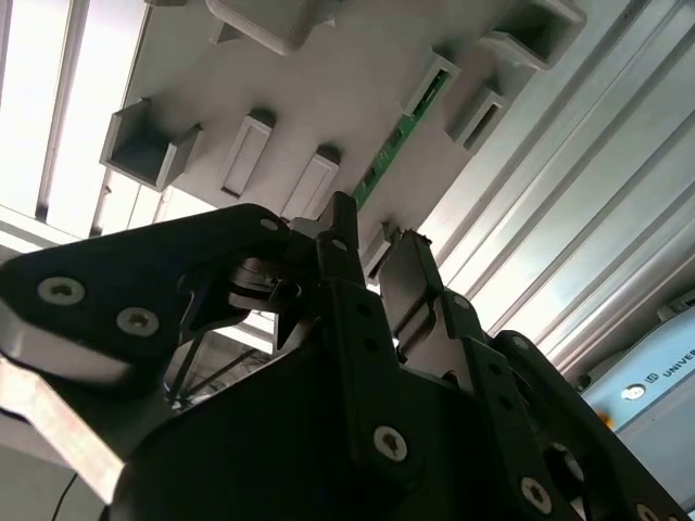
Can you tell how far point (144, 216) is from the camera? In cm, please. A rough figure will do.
32 cm
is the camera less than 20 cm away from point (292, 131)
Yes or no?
no
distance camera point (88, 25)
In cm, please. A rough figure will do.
25 cm
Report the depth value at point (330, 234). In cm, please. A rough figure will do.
12 cm
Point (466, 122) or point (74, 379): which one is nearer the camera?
point (74, 379)
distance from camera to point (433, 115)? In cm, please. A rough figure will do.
26 cm
